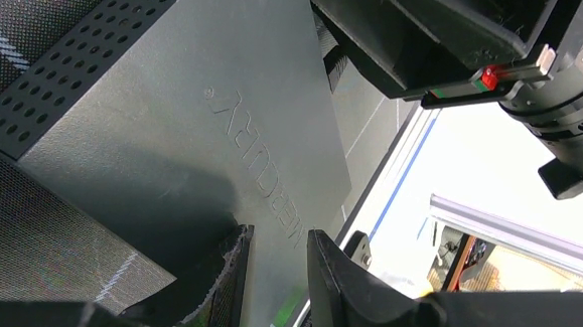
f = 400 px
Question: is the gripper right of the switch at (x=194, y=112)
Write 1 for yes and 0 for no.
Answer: 1

